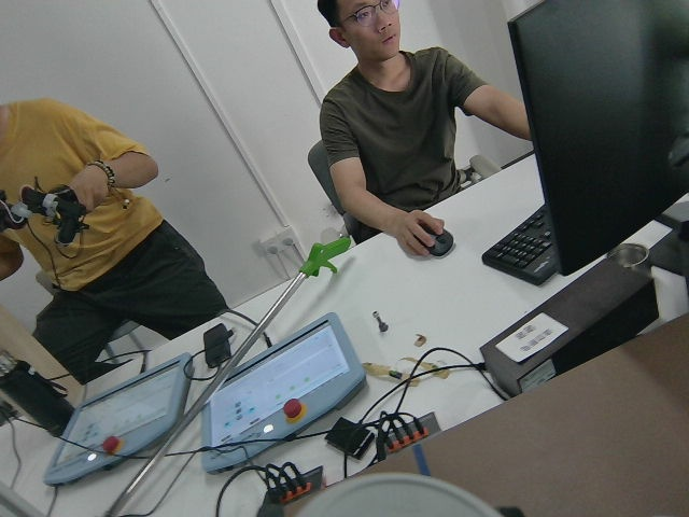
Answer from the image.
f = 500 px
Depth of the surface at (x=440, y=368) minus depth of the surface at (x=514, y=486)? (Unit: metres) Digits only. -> 0.30
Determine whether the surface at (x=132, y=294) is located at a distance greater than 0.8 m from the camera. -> yep
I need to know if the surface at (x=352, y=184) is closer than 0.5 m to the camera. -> nope
